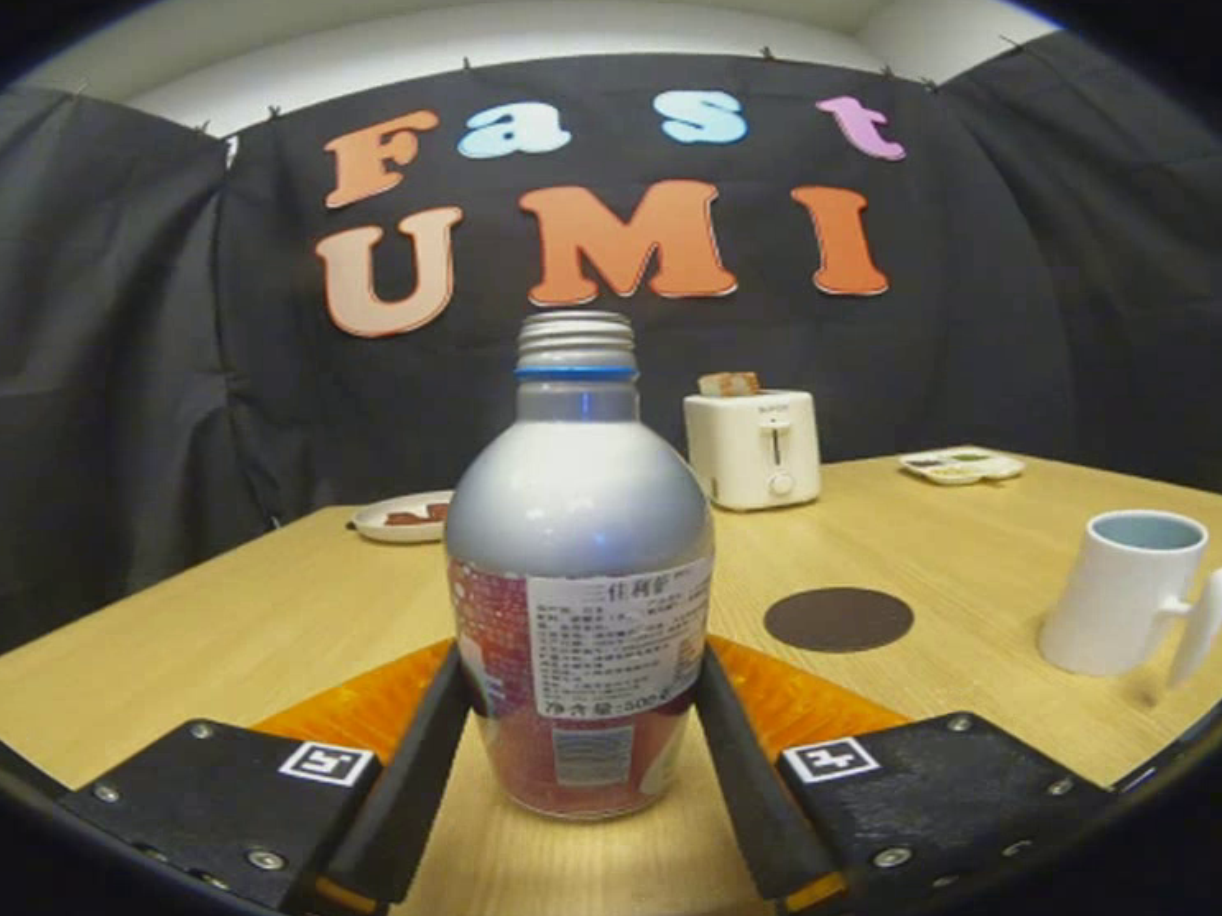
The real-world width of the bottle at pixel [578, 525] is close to 2.2 in.
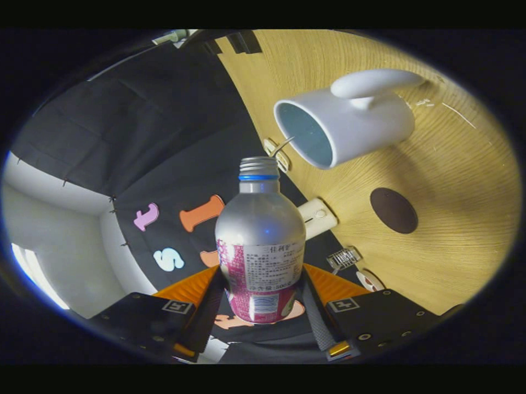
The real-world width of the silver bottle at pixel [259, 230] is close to 2.2 in.
